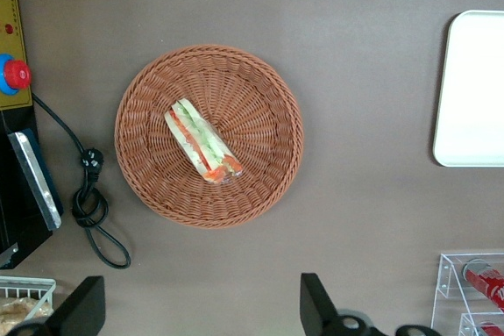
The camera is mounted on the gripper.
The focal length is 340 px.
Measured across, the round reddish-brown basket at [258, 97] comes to 12 in.
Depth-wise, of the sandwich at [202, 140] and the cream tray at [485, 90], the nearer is the sandwich.
